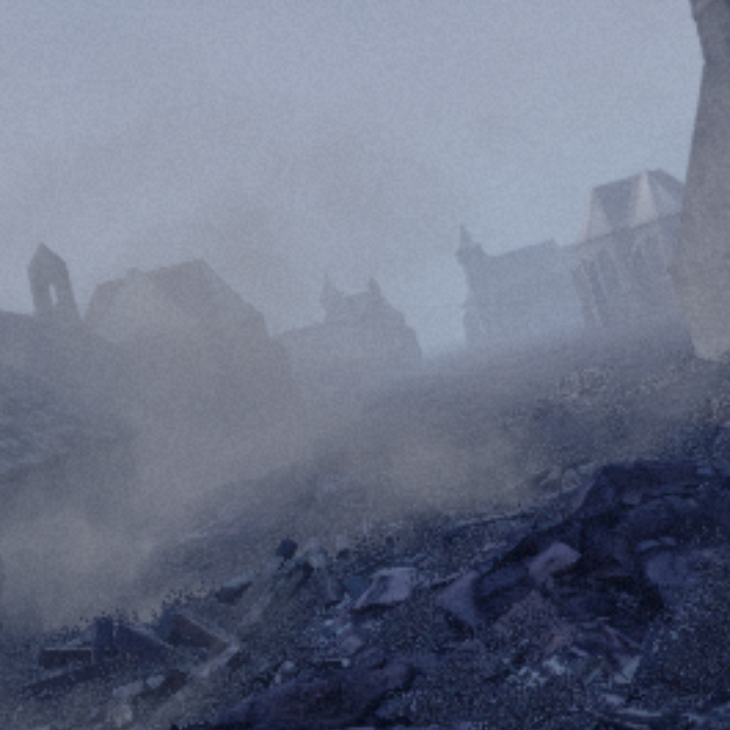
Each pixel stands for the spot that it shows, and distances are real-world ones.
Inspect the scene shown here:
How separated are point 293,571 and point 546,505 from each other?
143 inches

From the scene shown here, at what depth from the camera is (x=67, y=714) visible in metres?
9.20

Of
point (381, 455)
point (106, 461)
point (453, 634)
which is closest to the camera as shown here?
point (453, 634)

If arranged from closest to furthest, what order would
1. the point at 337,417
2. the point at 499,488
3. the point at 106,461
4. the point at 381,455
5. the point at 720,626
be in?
the point at 720,626 < the point at 499,488 < the point at 106,461 < the point at 381,455 < the point at 337,417

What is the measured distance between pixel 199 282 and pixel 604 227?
121 ft

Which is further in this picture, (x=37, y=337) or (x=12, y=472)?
(x=37, y=337)

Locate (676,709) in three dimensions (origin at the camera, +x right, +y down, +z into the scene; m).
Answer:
(2.16, 2.30, 6.36)

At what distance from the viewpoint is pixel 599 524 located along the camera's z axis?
9.65 m

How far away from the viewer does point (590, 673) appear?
24.3 ft

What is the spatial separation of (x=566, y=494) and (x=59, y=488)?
36.8 ft

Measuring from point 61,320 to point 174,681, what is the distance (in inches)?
1523

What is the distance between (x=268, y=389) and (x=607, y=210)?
36.6 metres

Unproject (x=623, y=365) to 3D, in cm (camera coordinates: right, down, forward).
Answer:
(1051, -20, 3532)

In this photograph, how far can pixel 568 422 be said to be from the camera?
2348 centimetres

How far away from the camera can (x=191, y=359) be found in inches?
2075

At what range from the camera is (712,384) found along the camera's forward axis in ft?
74.4

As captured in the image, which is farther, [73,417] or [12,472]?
[73,417]

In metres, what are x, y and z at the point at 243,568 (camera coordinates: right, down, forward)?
(-2.05, 3.40, 16.32)

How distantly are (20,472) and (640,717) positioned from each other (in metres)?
13.2

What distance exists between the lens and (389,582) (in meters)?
11.6

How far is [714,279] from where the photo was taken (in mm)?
26109

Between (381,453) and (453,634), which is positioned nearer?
(453,634)

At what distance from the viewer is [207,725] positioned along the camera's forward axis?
26.1ft
